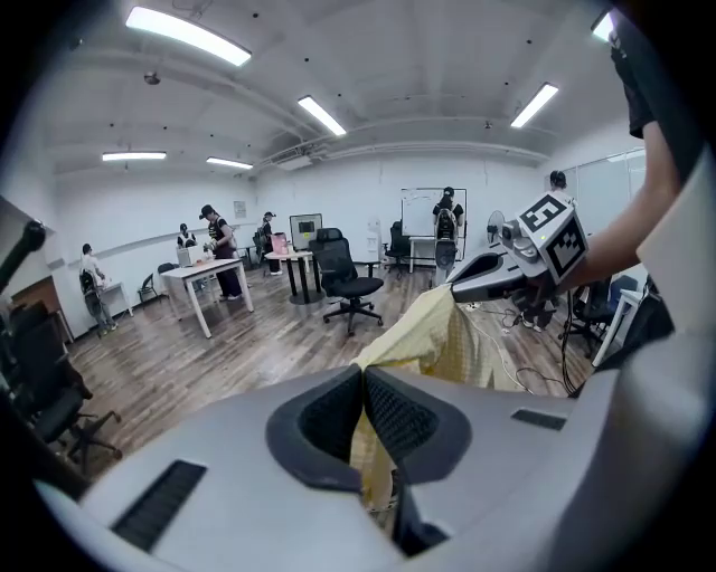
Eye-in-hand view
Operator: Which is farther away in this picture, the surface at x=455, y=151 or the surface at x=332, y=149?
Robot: The surface at x=332, y=149.
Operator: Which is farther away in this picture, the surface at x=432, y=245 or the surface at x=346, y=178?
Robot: The surface at x=346, y=178.
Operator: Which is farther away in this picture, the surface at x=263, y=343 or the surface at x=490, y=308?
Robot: The surface at x=490, y=308.
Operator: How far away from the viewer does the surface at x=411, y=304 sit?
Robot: 7.2 ft.
